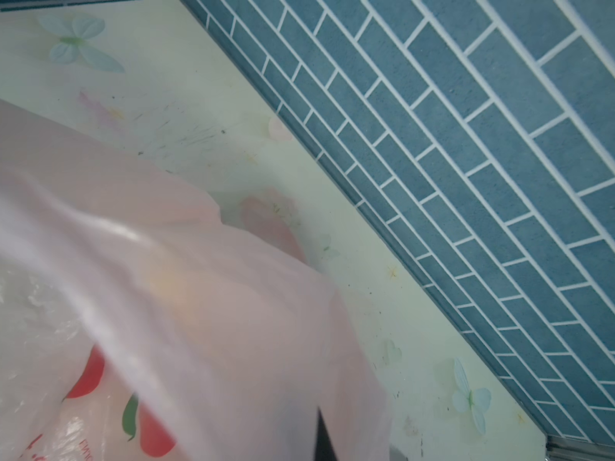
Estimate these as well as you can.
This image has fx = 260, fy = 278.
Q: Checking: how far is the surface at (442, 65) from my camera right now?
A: 14.3 in
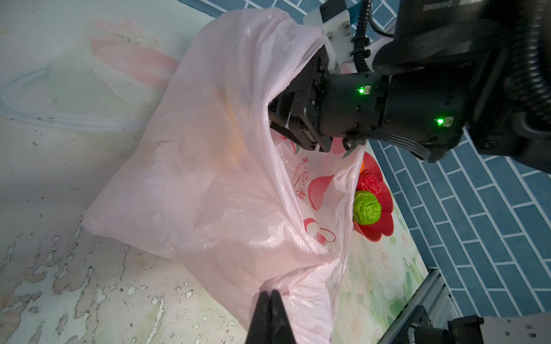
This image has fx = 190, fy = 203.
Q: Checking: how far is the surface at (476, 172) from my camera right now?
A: 21.5 in
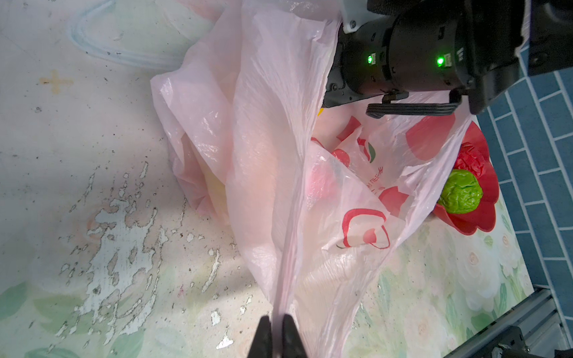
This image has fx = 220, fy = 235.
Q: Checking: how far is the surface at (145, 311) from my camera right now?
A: 7.5 in
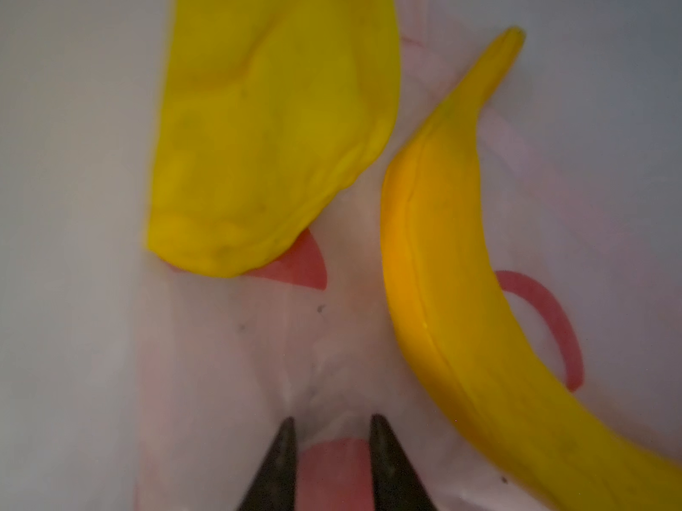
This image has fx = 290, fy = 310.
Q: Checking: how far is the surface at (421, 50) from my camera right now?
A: 3.9 in
